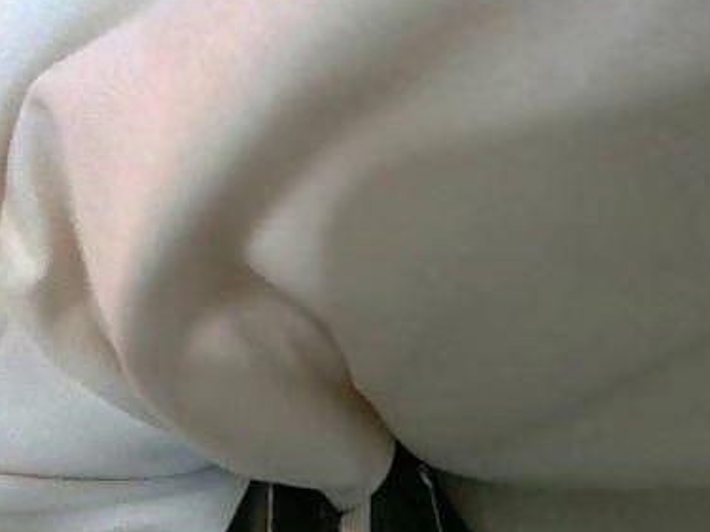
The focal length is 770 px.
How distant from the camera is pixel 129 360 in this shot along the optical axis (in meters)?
0.067

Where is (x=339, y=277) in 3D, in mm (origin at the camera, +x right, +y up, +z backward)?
(-1, -1, -62)

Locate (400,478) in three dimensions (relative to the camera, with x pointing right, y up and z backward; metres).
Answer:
(0.005, -0.022, -0.079)

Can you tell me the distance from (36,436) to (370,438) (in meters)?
0.037

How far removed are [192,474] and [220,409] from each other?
0.97 inches

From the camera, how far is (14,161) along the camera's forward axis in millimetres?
71

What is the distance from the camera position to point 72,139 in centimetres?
6.7

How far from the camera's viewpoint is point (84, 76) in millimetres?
68

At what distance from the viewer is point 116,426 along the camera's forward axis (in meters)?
0.082

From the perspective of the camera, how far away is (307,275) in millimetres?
63

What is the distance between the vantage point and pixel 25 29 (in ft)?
0.235

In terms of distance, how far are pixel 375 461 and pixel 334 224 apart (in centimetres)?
2.8

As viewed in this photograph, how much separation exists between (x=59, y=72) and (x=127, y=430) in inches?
1.50

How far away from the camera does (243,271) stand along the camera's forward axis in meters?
0.065

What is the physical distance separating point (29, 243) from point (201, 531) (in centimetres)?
4.1

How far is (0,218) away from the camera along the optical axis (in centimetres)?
7.5

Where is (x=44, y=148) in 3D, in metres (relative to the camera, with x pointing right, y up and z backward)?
(-0.029, 0.011, -0.070)
